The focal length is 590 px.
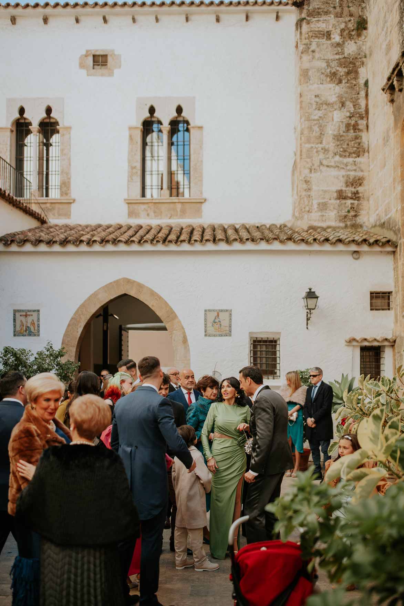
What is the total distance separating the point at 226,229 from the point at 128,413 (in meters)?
10.4

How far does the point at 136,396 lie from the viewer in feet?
15.9

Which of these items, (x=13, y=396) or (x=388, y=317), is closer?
(x=13, y=396)

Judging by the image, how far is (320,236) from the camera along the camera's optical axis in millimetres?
13086

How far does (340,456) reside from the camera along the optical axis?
18.5 ft

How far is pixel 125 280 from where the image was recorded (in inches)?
526

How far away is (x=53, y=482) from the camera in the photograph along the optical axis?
3090 millimetres

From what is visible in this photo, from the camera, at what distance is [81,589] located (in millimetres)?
3002

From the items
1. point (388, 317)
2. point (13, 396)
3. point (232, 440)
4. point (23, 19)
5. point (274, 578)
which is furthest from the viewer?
point (23, 19)

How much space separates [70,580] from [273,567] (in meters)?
1.19

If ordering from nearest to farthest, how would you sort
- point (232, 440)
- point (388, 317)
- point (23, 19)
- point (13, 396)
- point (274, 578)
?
point (274, 578) → point (13, 396) → point (232, 440) → point (388, 317) → point (23, 19)

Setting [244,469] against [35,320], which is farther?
[35,320]

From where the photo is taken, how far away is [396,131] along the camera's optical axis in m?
12.3

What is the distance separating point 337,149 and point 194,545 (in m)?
11.6

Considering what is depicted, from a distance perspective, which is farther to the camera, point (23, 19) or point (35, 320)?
point (23, 19)

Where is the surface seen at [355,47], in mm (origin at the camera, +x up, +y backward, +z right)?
(6452, -14781, 3889)

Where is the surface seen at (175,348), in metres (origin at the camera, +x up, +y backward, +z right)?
(-1.03, -13.22, -0.60)

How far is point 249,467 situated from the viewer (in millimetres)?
5938

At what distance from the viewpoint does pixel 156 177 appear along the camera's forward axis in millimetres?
16922

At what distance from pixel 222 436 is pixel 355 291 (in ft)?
25.0

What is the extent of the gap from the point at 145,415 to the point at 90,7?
49.4ft

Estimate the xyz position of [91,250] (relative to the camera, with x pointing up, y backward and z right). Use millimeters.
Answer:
(1198, -13258, -2513)

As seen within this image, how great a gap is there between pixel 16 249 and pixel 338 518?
39.3 ft
